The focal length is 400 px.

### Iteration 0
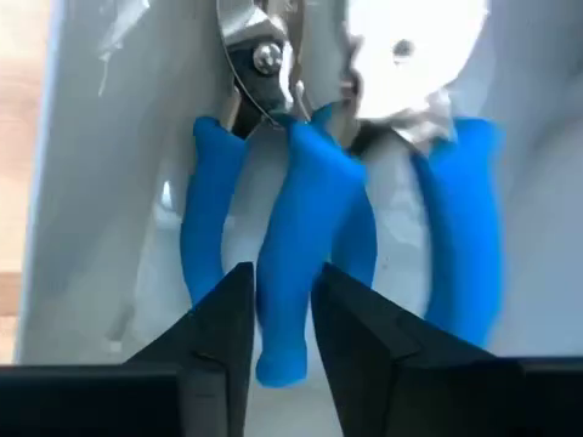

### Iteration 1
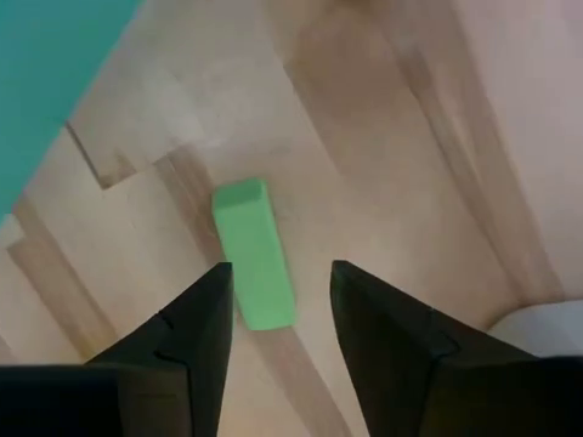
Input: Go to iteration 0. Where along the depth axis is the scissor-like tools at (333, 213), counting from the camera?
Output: By my estimate, the scissor-like tools at (333, 213) are 0.092 m from the camera.
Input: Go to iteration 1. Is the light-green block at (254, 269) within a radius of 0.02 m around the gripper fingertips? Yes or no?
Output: no
